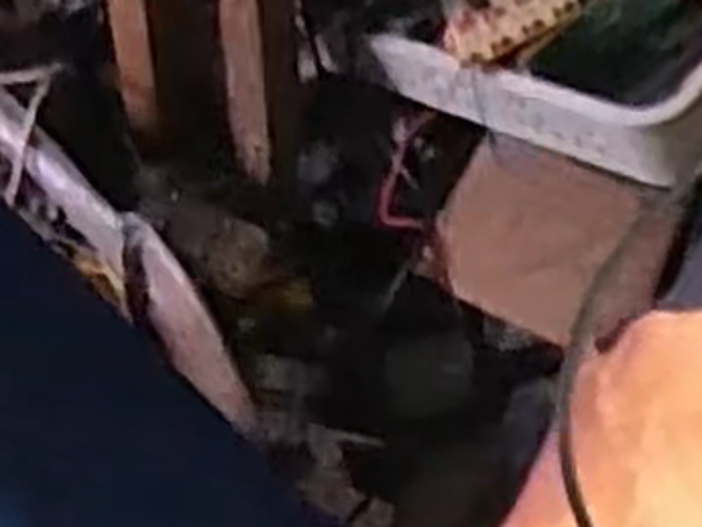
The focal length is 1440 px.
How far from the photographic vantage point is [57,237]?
1.095 metres

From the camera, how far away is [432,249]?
3.401ft

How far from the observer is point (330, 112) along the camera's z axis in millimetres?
1201

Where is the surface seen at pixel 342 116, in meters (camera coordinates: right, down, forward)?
(-0.008, -0.123, 1.203)

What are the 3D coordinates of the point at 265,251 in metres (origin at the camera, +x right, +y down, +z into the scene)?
(-0.068, -0.010, 1.133)

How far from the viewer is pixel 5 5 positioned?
1.300 m

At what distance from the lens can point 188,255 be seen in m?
1.085

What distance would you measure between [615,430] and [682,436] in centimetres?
1.7

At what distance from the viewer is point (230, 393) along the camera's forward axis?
99.7 cm

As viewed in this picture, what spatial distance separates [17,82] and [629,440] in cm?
85.2

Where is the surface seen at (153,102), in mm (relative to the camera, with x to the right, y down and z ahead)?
(-166, -135, 1194)

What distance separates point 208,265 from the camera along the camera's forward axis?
3.595 feet

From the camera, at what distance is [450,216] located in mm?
1026

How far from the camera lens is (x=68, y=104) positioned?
1.331 metres
